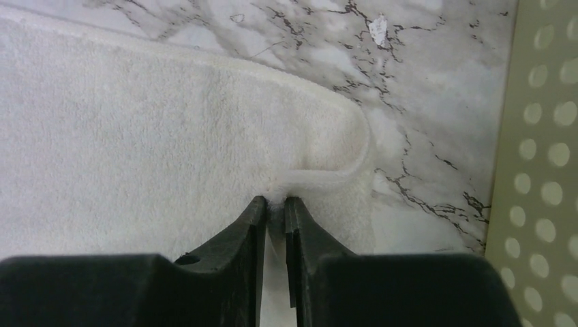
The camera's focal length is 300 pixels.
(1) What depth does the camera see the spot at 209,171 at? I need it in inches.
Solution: 6.0 inches.
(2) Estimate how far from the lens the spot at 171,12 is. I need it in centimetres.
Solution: 13.8 centimetres.
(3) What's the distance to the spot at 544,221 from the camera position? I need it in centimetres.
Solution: 11.4 centimetres.
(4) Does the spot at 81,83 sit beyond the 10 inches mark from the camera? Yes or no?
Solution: No.
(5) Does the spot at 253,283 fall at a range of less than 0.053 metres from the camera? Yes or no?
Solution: No.
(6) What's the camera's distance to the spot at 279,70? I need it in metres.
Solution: 0.142 metres.
